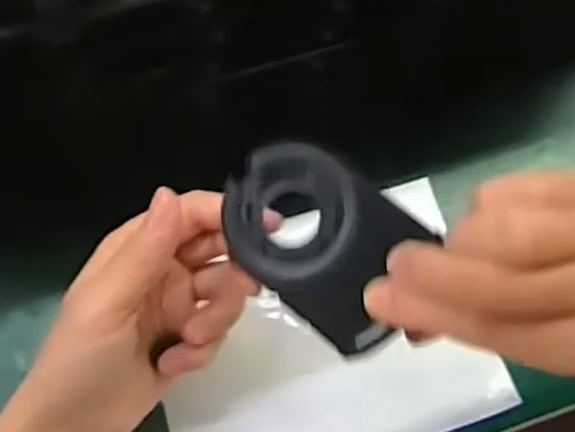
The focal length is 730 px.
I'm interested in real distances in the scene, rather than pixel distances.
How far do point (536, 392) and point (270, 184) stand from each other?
0.634ft

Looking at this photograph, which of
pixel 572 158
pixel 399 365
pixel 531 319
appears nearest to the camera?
pixel 531 319

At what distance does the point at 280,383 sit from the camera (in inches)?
15.23

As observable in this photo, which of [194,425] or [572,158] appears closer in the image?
[194,425]

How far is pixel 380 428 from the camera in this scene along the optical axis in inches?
14.62

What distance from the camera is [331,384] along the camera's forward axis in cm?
38.1

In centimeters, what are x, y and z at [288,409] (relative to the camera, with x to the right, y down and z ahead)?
(0.1, 10.0, 38.2)

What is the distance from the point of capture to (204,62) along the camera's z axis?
353mm

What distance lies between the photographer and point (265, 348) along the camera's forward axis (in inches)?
15.46

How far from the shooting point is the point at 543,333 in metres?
0.23

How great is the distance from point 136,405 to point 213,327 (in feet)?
0.18

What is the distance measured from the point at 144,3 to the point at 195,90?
79mm

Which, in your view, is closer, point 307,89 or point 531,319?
point 531,319

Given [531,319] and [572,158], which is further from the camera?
[572,158]

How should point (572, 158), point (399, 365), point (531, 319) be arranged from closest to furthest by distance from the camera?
point (531, 319) → point (399, 365) → point (572, 158)

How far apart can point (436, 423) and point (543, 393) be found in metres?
0.06

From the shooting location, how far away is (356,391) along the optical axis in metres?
0.38

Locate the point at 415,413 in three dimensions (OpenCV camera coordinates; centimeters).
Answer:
(6.6, 10.1, 37.3)

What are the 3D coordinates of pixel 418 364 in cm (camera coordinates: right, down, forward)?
(6.8, 7.7, 37.9)

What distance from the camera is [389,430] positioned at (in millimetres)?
371

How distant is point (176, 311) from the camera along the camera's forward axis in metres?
0.35

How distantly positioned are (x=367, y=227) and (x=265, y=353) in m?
0.14
